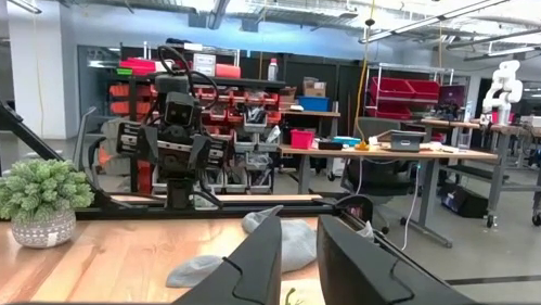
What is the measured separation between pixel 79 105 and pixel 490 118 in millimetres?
5252

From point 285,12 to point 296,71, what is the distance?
3.273 ft

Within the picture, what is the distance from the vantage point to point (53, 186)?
0.540 metres

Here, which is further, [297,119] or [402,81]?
[402,81]

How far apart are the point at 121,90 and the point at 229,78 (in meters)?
0.867

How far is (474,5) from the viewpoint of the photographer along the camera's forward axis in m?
4.833

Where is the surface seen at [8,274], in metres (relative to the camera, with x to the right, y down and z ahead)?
(-0.372, 0.172, 0.476)

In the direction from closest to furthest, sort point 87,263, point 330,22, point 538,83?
point 87,263 < point 330,22 < point 538,83

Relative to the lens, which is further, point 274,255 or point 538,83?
point 538,83

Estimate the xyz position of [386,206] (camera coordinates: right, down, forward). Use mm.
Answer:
(1149, 541, 3486)

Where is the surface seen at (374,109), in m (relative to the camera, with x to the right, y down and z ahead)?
(1.391, -0.576, 4.772)

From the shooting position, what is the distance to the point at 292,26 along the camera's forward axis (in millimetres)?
5439

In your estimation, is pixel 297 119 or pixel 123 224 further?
pixel 297 119

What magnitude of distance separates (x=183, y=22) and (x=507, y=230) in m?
4.876

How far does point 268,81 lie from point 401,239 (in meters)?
1.737

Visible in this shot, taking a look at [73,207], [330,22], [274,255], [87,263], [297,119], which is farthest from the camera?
[330,22]

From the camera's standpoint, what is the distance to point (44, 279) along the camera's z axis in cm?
47.0

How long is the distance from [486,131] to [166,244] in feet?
11.538

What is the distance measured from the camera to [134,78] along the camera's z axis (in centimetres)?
250.3

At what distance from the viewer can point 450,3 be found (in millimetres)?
4978

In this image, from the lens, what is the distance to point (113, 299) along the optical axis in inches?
17.18

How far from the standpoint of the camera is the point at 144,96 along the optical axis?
101.45 inches

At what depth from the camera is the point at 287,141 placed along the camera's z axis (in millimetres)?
2538
